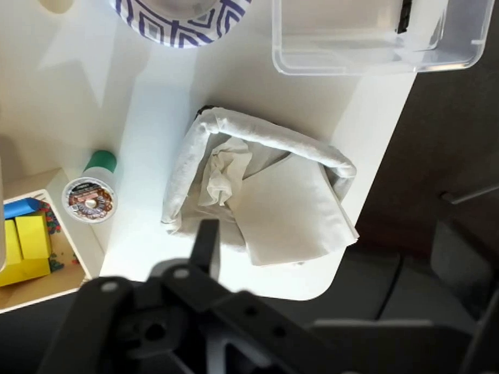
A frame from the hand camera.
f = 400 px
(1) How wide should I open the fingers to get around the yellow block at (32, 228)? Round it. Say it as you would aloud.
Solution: three centimetres
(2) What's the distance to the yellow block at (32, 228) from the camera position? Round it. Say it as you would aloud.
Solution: forty-seven centimetres
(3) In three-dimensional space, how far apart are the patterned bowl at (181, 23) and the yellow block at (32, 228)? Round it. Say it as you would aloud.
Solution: twenty-nine centimetres
